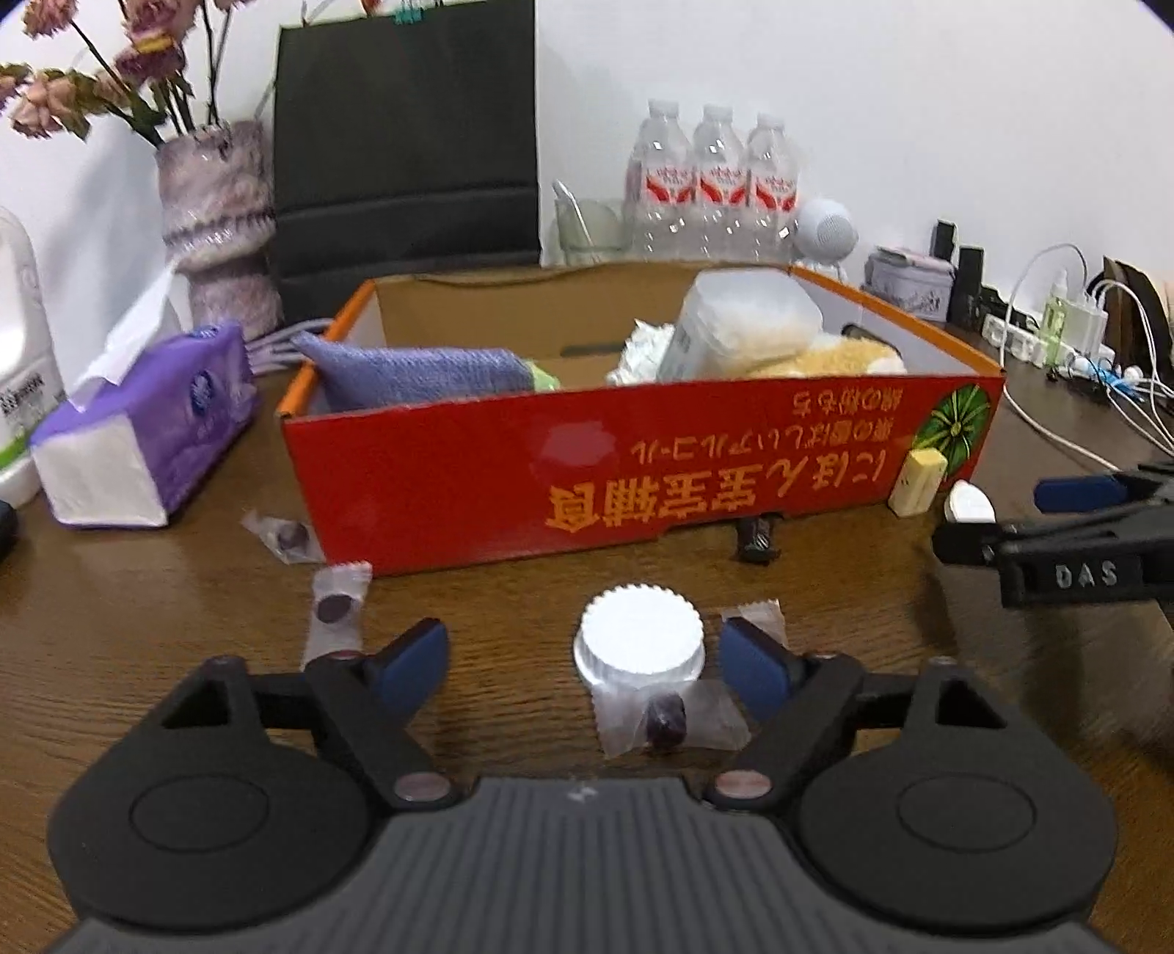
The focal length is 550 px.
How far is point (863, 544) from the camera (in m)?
0.219
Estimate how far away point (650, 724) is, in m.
0.141
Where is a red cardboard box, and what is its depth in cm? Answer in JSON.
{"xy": [585, 465], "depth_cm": 18.9}
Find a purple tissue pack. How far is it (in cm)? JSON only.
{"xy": [124, 459], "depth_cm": 19.6}
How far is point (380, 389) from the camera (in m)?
0.174
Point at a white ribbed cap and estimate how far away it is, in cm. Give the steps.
Pixel: (637, 637)
Endpoints: (576, 636), (703, 636)
Apparent size = 703 - 576 = 127 px
Actual size ≈ 3.8 cm
Depth = focal length * actual size / apparent size = 550 * 3.8 / 127 = 16.5 cm
